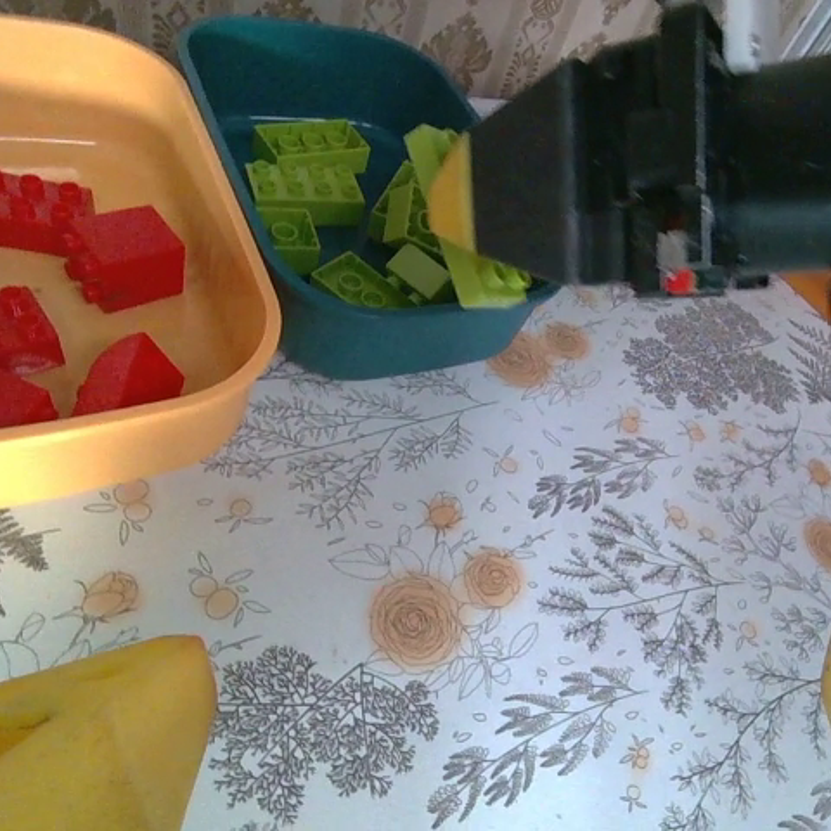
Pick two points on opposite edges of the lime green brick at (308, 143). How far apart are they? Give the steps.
Physical span: about 7.0 cm
Endpoints: (253, 141), (369, 147)
Apparent span = sqrt((369 - 253)^2 + (147 - 141)^2) = 116 px
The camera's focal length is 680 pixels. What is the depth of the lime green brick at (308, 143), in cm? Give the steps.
Distance = focal length * physical span / apparent span = 680 * 7.0 / 116 = 41.0 cm
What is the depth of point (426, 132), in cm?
24.3
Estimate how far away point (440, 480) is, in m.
0.331
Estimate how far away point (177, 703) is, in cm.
8.6
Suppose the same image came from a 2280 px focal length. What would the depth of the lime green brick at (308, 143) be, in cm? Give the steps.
Distance = focal length * physical span / apparent span = 2280 * 7.0 / 116 = 137.6 cm
